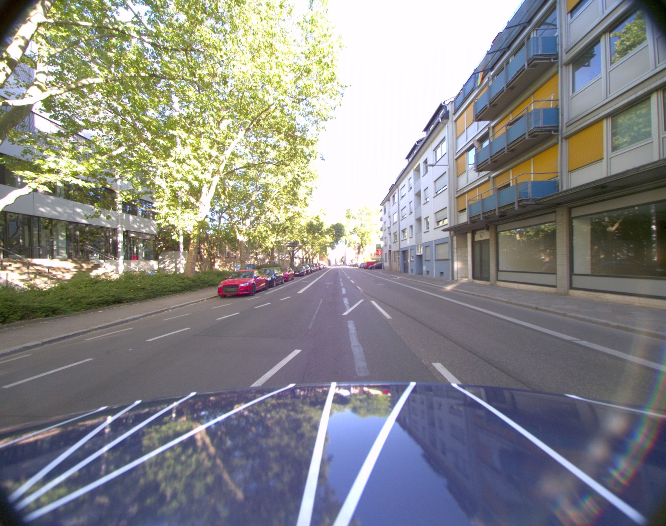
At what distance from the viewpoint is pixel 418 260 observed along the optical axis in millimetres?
26071

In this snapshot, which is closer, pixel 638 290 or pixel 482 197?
pixel 638 290

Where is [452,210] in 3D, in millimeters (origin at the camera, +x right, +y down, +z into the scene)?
(8797, -4057, 17379)

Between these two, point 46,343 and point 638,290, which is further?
point 638,290

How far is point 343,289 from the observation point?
14.8m

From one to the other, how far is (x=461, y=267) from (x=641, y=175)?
11284 mm

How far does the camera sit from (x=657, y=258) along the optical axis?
14.7 metres

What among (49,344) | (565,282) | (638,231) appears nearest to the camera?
(49,344)

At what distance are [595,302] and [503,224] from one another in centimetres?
538

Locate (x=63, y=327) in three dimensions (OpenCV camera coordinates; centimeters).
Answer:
(-796, 181, 687)

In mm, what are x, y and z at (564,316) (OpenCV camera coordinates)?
(6657, 1470, 6754)

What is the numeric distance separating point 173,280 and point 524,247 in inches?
783

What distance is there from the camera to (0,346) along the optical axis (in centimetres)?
528

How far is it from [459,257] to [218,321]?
629 inches

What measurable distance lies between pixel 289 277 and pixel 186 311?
519 inches

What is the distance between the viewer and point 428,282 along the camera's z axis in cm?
1758

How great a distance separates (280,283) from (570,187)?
17.2 m

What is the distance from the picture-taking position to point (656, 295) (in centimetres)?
645

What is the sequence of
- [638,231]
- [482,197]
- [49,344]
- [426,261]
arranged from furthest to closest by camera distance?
[426,261], [638,231], [482,197], [49,344]

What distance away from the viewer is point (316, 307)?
9.15m

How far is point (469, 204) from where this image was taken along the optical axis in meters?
12.6

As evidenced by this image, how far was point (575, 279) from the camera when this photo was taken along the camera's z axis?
8.61 meters

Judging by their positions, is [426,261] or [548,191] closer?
[548,191]
